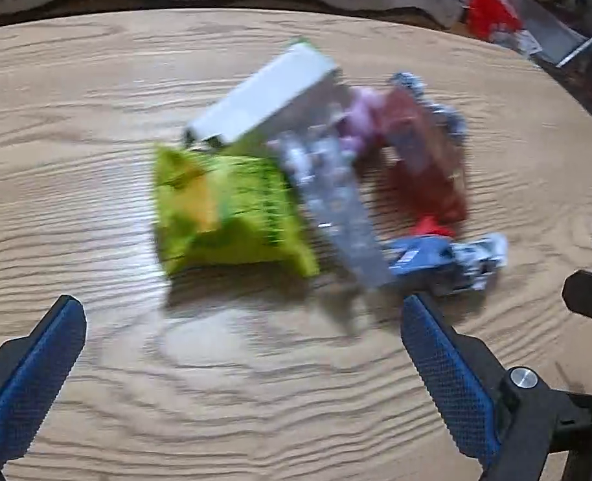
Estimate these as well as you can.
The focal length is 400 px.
<question>Find the difference in distance from the camera, the spot at [249, 444] versus the spot at [506, 384]. A rough figure will do. Spell it out.</question>
<answer>nine centimetres</answer>
<question>Find the difference in distance from the camera, the spot at [419, 136] versus the spot at [522, 440]. A rough figure will do. Spell it out.</question>
<answer>eighteen centimetres</answer>
<question>Find the difference in distance from the camera, the spot at [128, 59] versus the spot at [328, 347]. A rough figure will do. Spell it out.</question>
<answer>ten centimetres</answer>
<question>For this image, determine the depth of the spot at [131, 76]. A rough figure will do. Spell it out.</question>
<answer>twenty-nine centimetres</answer>
<question>Length of the straight line joining the spot at [506, 384] and the spot at [522, 440]? A rough figure will do. Spell it out.</question>
<answer>two centimetres</answer>
